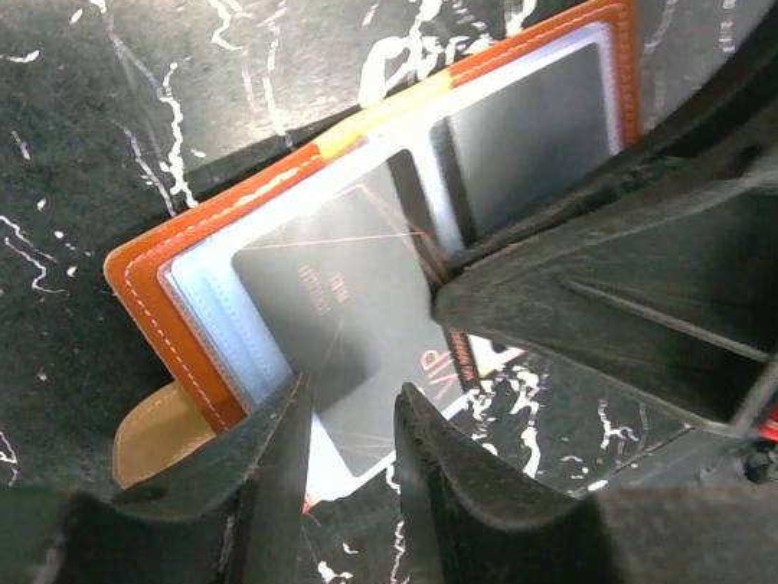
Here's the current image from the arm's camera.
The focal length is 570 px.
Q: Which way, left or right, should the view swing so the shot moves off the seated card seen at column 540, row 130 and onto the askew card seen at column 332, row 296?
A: left
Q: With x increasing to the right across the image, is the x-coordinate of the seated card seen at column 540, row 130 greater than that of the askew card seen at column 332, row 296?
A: yes
